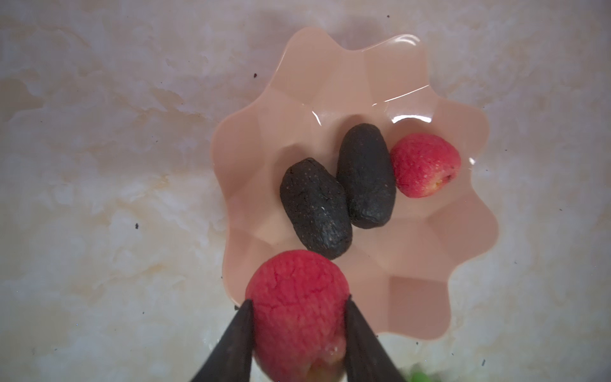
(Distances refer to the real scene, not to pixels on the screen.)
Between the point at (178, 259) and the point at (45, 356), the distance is 121 mm.
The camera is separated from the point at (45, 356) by 175 mm.
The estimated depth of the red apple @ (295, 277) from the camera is 95 mm.
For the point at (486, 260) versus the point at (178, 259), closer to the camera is the point at (178, 259).
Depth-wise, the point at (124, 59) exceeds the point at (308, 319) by 105 mm.
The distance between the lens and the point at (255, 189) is 179 mm.
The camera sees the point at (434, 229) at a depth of 220 mm.
